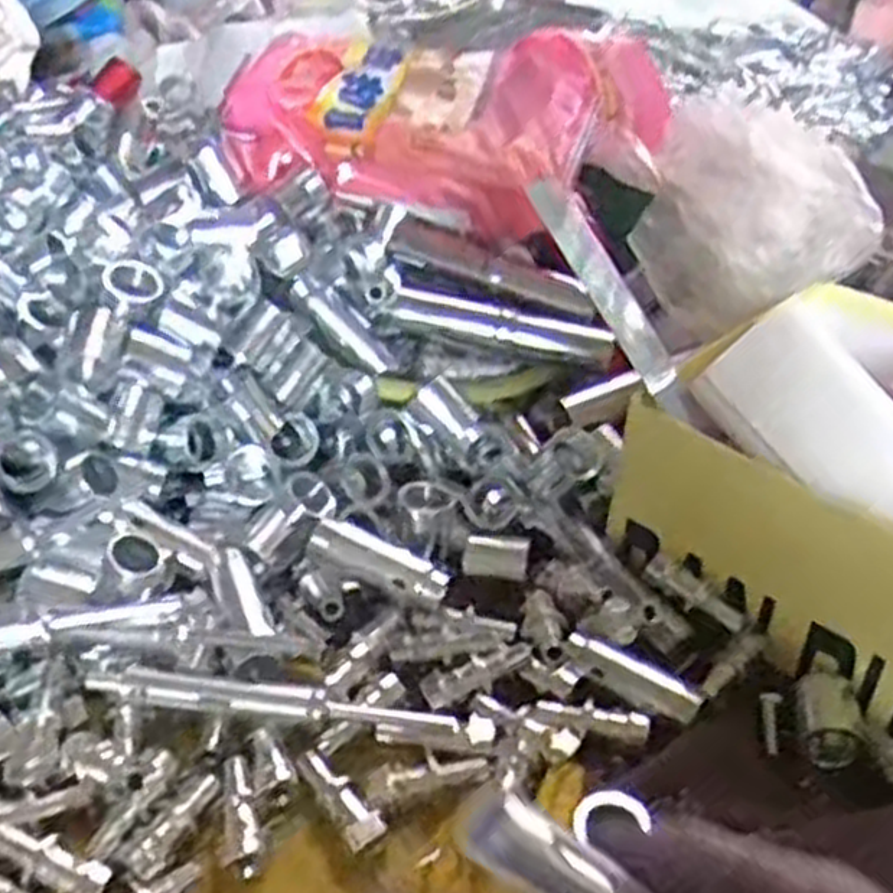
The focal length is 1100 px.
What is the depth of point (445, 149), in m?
0.65
